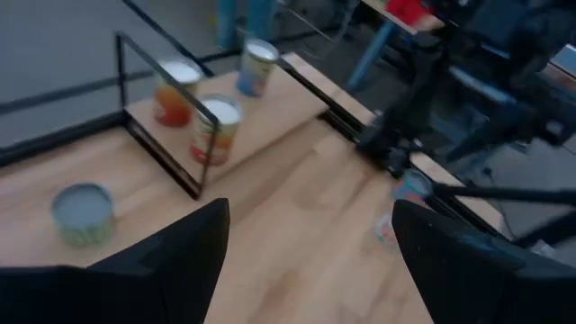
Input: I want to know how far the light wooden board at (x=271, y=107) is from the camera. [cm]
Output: About 64.6 cm
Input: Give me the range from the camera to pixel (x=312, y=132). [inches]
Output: About 28.2 in
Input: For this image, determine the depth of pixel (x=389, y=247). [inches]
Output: About 22.5 in
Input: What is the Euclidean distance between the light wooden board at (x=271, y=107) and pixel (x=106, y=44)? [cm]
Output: About 190.8 cm
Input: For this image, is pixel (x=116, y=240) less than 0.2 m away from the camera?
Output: Nope
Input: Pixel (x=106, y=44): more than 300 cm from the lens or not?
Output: Nope
